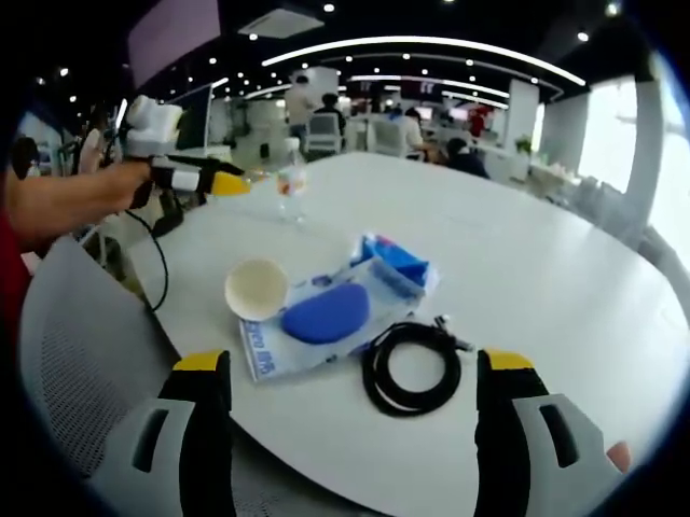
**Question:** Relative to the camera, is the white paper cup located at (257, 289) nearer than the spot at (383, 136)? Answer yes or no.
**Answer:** Yes

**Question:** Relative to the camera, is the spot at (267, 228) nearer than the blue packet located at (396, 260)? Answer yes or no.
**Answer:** No

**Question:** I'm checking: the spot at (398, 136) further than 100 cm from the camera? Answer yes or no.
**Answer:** Yes

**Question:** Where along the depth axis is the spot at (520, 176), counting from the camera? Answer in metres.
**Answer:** ~2.518 m

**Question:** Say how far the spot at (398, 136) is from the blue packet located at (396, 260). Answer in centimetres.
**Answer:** ~242.0 cm

